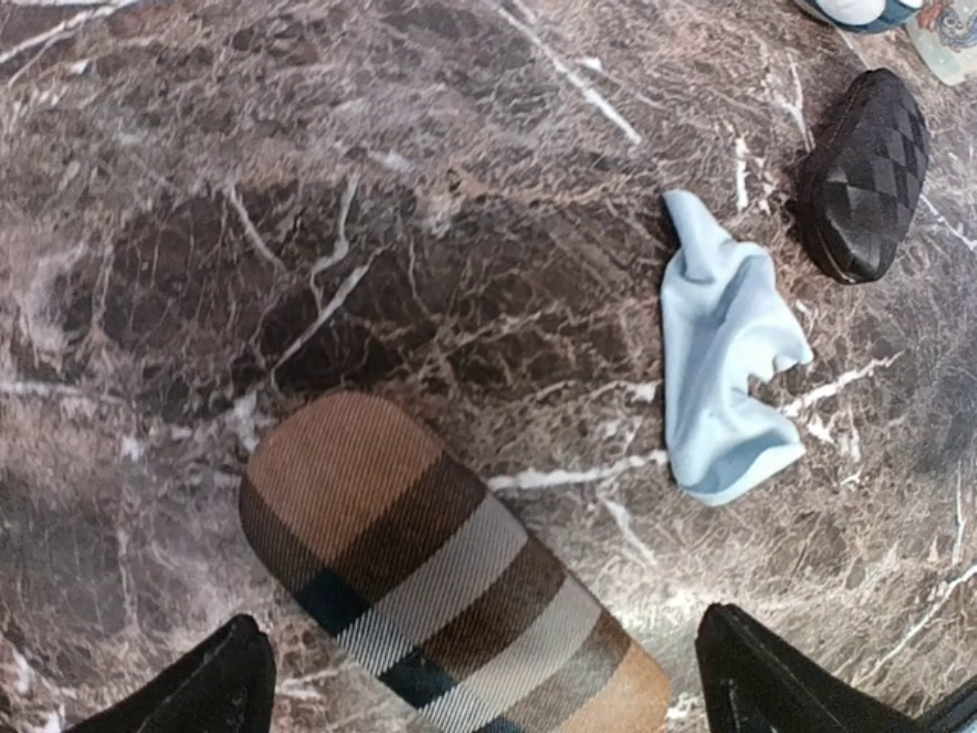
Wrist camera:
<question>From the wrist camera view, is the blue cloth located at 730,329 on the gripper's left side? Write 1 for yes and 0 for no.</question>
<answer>0</answer>
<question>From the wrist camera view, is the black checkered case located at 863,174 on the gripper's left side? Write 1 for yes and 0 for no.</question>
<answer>0</answer>
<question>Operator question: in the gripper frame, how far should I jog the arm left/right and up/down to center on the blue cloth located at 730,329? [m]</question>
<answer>right: 0.085 m, up: 0.031 m</answer>
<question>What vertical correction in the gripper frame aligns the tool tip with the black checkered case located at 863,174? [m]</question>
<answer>up: 0.093 m</answer>
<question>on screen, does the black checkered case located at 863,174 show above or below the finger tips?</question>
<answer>above</answer>
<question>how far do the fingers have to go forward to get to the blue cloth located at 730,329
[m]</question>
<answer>0.097 m</answer>
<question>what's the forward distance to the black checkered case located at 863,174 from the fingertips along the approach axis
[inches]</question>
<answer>5.2 in</answer>
